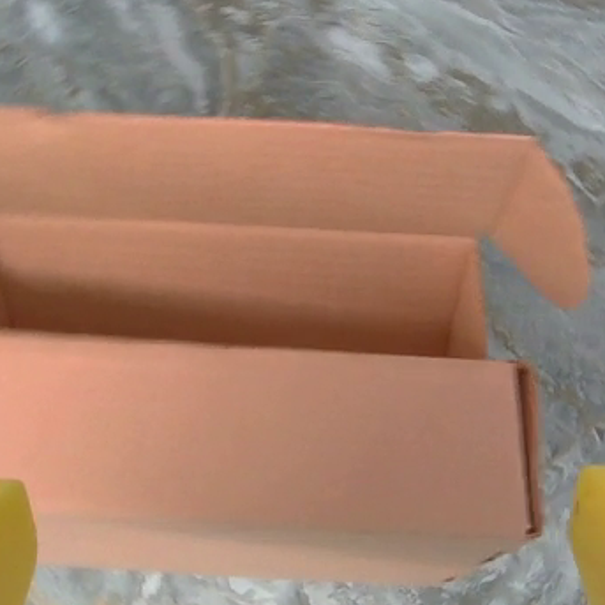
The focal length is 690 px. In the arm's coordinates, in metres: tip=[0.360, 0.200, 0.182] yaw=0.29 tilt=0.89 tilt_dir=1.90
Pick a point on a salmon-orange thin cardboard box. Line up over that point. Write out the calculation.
Salmon-orange thin cardboard box: at (288, 427)
Going straight down, the gripper lands at: (313, 528)
Error right in the picture ~ -0.005 m
Error up in the picture ~ 0.021 m
Picture right, in the arm's axes = (cos(yaw), sin(yaw)) = (cos(0.29), sin(0.29)) = (0.958, 0.286)
Picture up, in the arm's axes = (-sin(yaw), cos(yaw)) = (-0.286, 0.958)
Move = error right * picture right + error up * picture up = -0.005 * (0.958, 0.286) + 0.021 * (-0.286, 0.958) = (-0.011, 0.019) m
New position = tip + move = (0.360, 0.200) + (-0.011, 0.019) = (0.349, 0.219) m
Distance to move = sqrt((-0.011)**2 + 0.019**2) = 0.022 m
Lined up already (within 0.02 m)? 0.022 >= 0.02, so no
